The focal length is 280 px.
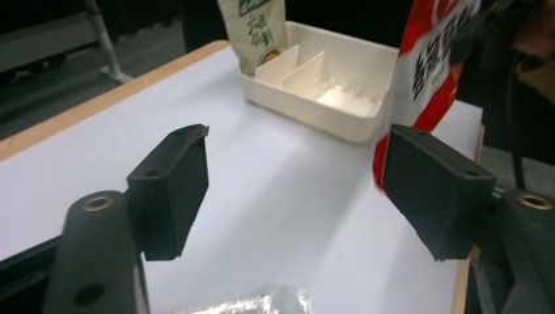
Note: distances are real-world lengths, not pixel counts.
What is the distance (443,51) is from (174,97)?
0.40 m

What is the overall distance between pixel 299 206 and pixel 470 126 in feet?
1.08

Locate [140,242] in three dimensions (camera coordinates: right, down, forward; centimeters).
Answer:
(-3.7, 2.3, 7.6)

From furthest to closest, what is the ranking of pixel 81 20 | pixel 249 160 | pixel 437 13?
pixel 81 20
pixel 249 160
pixel 437 13

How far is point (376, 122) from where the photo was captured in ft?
1.24

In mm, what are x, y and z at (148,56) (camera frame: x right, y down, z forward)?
(-912, -712, 2015)

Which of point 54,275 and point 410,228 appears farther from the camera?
point 410,228

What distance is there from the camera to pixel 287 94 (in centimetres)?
40.1

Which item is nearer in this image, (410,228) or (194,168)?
(194,168)

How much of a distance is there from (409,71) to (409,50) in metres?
0.01

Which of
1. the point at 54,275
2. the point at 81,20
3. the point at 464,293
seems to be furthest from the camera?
the point at 81,20

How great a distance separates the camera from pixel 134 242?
64mm

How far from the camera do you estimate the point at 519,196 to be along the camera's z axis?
68 mm

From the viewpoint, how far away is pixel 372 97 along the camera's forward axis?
1.553 ft

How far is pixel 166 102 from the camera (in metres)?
0.46

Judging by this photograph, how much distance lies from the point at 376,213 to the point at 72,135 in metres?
0.41

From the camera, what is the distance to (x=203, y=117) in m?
0.43

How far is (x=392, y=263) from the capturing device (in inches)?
10.77

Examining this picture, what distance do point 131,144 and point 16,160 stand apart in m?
0.13

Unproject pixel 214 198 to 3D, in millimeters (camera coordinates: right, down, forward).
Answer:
(-70, 47, 321)

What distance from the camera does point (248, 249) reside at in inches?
10.91

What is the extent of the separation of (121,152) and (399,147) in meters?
0.37
